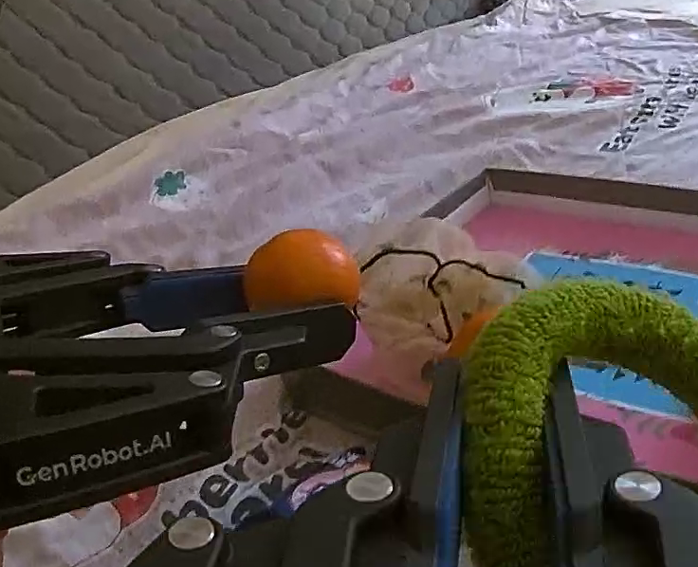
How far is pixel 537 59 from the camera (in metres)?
0.699

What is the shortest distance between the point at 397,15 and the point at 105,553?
1101mm

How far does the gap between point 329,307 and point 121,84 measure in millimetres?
700

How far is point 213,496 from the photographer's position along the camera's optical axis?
24.6cm

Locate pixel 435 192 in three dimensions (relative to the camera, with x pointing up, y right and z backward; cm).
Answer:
(7.2, 6.8, -45.0)

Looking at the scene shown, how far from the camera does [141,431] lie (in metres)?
0.105

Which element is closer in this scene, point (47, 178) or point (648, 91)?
point (648, 91)

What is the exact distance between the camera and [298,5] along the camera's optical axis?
0.921 meters

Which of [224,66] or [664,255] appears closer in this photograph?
[664,255]

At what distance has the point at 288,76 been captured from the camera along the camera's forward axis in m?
0.932

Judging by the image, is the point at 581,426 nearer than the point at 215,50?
Yes

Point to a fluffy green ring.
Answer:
[633, 404]

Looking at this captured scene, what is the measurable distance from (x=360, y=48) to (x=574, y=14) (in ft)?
1.330

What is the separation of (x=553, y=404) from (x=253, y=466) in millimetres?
194

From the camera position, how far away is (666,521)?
6.3 cm

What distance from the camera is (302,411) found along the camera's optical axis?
0.291m

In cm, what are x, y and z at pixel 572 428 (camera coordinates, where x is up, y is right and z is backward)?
(-2.5, 3.6, -8.9)

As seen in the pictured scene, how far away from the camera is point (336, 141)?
569 millimetres
